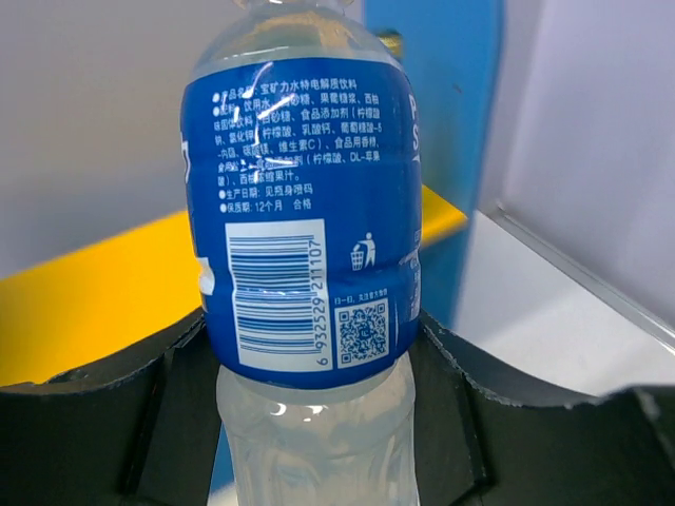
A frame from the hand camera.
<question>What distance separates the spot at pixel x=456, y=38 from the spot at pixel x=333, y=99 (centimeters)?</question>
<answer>33.1 centimeters</answer>
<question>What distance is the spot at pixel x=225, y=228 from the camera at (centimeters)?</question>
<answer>9.2 centimeters</answer>
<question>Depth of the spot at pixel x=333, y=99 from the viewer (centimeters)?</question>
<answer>8.6 centimeters</answer>
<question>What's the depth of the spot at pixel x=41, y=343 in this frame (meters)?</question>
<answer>0.366 meters</answer>
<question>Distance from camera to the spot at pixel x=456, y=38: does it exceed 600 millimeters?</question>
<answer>no</answer>
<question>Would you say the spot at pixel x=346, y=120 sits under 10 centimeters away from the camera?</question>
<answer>yes</answer>
